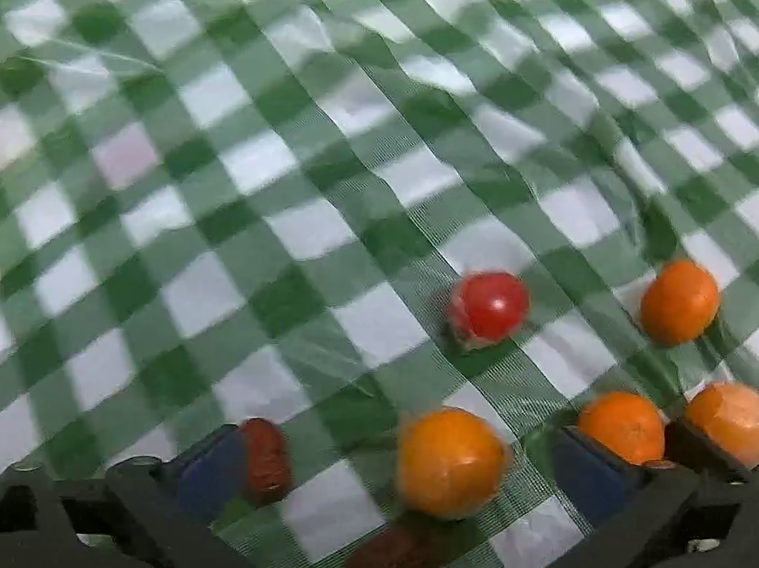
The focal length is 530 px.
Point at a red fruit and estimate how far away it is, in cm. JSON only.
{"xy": [488, 309], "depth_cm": 20.8}
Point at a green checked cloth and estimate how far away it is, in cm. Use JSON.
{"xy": [194, 108], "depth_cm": 27.8}
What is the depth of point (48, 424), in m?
0.205
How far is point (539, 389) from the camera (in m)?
0.209
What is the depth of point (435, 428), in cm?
17.4
